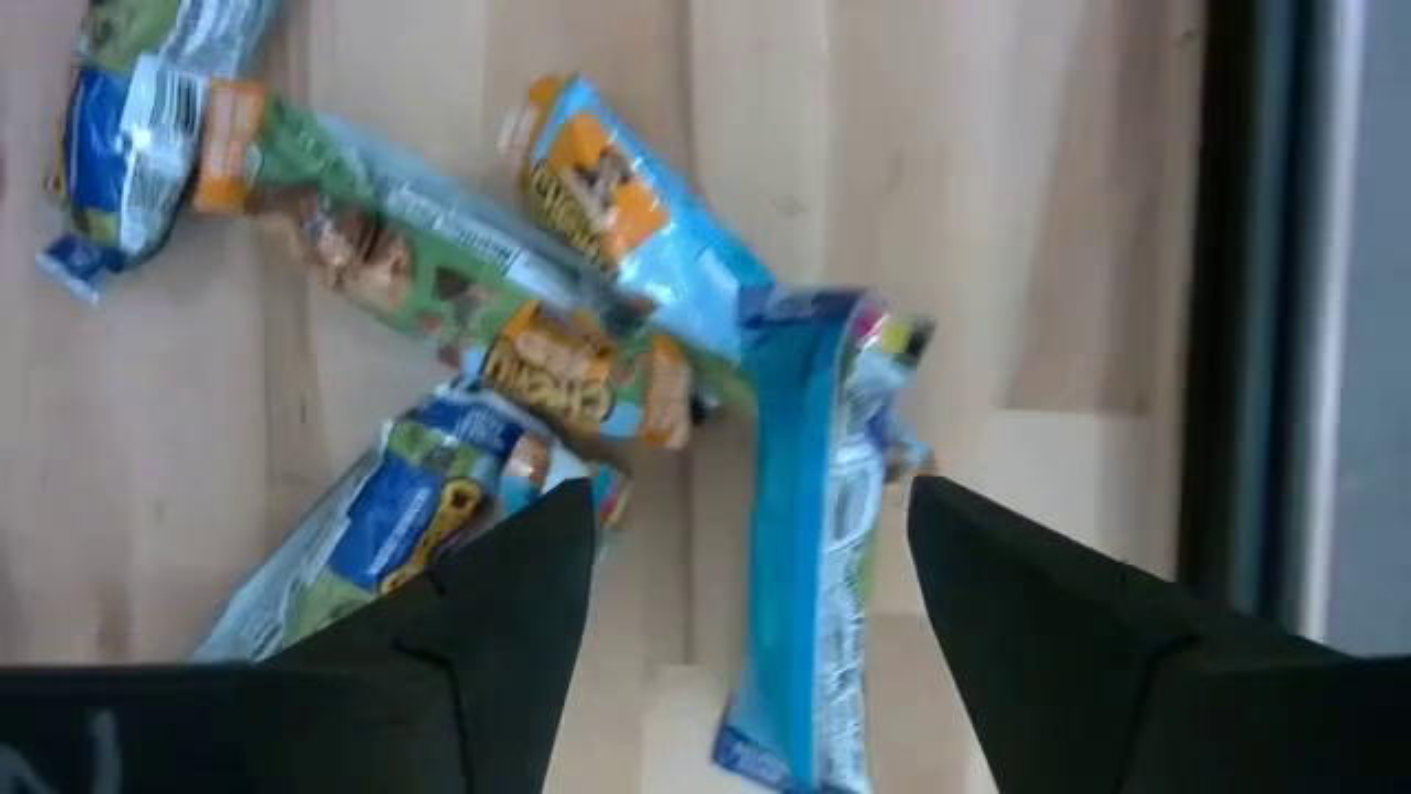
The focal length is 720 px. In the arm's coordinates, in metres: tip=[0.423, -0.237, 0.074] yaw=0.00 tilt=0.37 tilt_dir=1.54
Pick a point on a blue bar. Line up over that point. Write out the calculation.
Blue bar: pixel (805, 530)
Spot straight below the gripper: (753, 489)
Offset right in the image ≈ 0.010 m
Offset up in the image ≈ -0.008 m
Image right, in the arm's axes = (cos(yaw), sin(yaw)) = (cos(0.00), sin(0.00)) = (1.000, 0.000)
Image up, in the arm's axes = (-sin(yaw), cos(yaw)) = (0.000, 1.000)
Move = offset right × image right + offset up × image up = 0.010 × (1.000, 0.000) + (-0.008) × (0.000, 1.000) = (0.010, -0.008) m
Target = tip + move = (0.423, -0.237) + (0.010, -0.008) = (0.433, -0.245) m
Length of the move = √(0.010² + (-0.008)²) = 0.013 m
Lined up before moving (within 0.02 m)? 0.013 < 0.02, so yes
